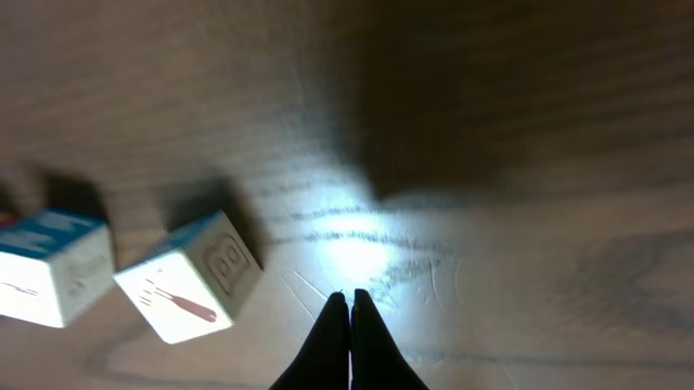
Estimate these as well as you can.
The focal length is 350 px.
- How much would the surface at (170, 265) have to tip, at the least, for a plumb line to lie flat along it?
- approx. 88°
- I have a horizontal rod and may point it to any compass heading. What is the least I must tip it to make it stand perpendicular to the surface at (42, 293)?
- approx. 87°
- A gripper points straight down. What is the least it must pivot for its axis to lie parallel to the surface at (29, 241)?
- approx. 1°
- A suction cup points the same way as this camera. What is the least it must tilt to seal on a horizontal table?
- approx. 25°
